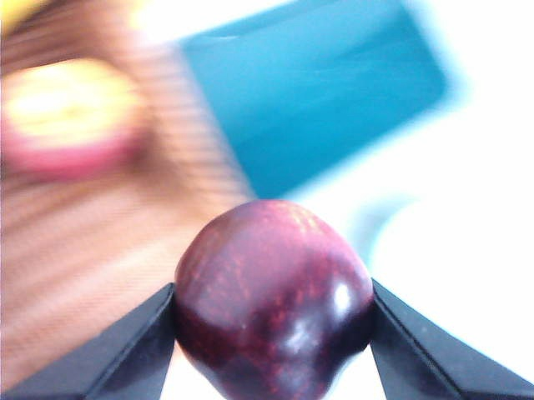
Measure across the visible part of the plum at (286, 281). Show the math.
Actual span ≈ 5.8 cm
Edges: (207, 377), (332, 228)
Span in the image = √((332 - 207)² + (377 - 228)²) = 194 px
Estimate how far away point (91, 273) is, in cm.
26.2
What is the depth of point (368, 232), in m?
0.332
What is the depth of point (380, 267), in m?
0.330
